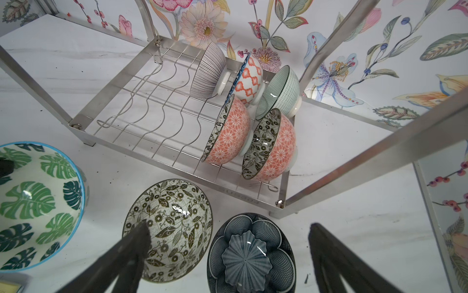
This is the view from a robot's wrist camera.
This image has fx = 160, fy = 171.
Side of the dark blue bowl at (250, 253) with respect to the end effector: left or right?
That's right.
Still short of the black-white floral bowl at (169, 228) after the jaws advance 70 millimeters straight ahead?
yes
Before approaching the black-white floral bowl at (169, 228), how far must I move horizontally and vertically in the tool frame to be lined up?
The gripper should go 9.0 centimeters left and 14.9 centimeters down.
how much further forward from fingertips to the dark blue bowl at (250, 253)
Estimated 8.6 centimeters.
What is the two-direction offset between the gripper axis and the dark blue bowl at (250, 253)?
To center the dark blue bowl at (250, 253) on the tool axis, the gripper moves 3.7 centimeters right and 17.1 centimeters down.
